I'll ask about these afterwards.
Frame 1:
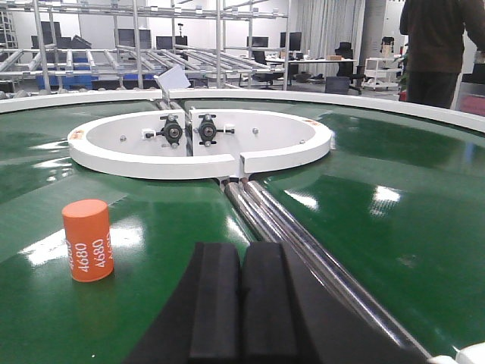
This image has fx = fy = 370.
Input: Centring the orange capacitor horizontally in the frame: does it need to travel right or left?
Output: right
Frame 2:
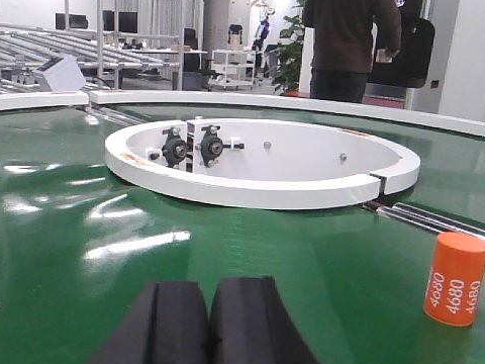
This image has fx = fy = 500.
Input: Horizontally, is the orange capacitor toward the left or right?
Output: right
